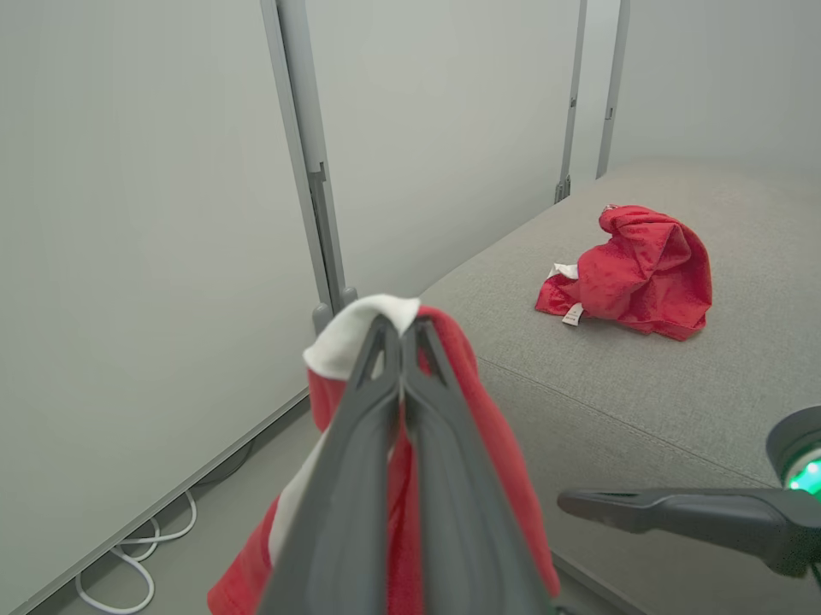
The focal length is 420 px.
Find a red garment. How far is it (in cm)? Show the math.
Position in the image: (640, 287)
Opposite edges: (619, 322), (644, 207)
Size in the image = sqrt((644 - 619)^2 + (322 - 207)^2) = 118 px
Real size: about 13.1 cm
Distance from the camera = focal length * real size / size in the image = 420 * 13.1 / 118 = 46.6 cm
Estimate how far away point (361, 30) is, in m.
0.715
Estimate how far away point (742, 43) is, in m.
1.067
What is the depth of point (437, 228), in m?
1.066
